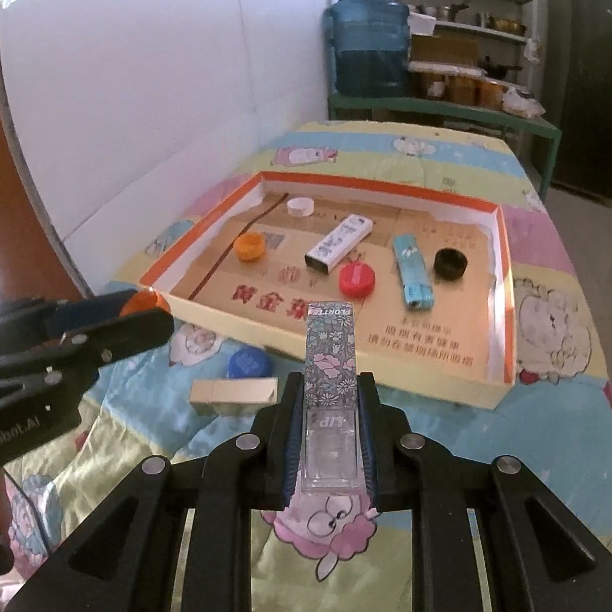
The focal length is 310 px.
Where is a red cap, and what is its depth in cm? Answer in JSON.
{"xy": [357, 280], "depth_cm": 24.8}
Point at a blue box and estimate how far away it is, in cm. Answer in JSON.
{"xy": [411, 271], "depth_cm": 25.4}
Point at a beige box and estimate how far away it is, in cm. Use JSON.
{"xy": [234, 392], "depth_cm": 18.4}
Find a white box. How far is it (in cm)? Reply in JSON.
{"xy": [337, 243], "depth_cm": 27.9}
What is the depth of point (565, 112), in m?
1.227
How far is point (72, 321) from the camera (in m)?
0.115
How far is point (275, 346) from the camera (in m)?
0.210
